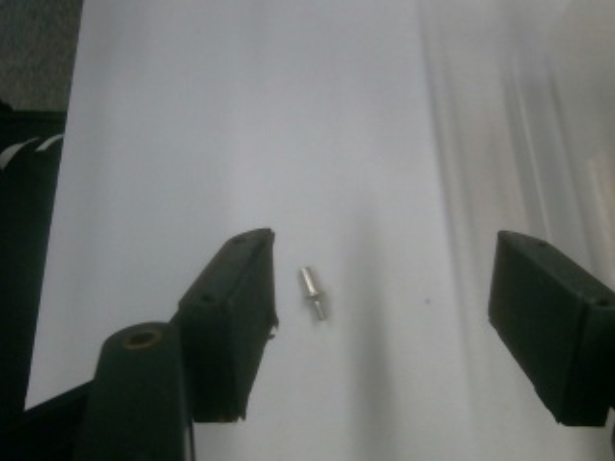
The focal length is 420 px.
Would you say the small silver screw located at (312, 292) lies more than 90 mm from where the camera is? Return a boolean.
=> true
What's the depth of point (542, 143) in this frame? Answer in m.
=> 0.18 m
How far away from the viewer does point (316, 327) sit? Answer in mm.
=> 159 mm
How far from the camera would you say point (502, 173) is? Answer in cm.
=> 17 cm
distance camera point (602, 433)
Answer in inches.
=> 6 in
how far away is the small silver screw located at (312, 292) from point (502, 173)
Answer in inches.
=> 4 in
